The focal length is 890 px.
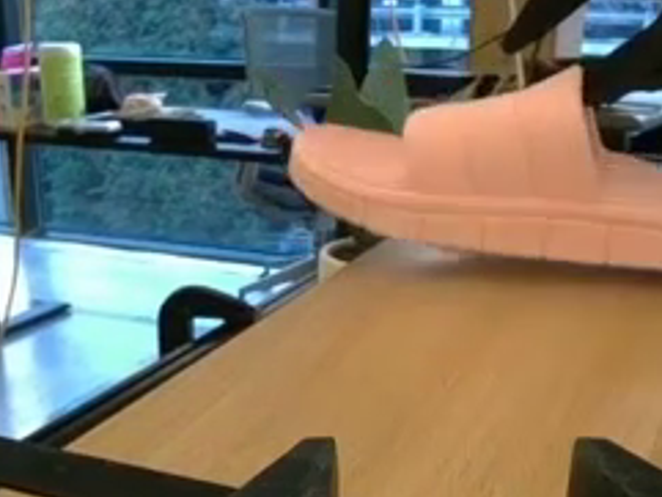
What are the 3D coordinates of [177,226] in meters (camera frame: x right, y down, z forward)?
(-0.592, -0.078, 3.511)

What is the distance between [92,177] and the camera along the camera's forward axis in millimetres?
3597

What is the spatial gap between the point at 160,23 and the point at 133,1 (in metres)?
0.14

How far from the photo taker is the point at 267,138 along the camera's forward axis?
2049 millimetres

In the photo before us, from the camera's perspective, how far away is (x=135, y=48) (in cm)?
360.0

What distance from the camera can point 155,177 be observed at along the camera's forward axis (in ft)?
11.47

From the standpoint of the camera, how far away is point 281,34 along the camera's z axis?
2.69 metres

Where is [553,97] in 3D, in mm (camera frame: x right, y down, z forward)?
(93, -62, 372)

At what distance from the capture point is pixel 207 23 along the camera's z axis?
3483 millimetres

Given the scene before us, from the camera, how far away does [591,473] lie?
0.313 ft

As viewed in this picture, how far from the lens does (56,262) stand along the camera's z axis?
11.693 feet

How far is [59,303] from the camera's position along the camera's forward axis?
3.12 m

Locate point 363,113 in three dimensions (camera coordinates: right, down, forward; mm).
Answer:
(24, -95, 646)
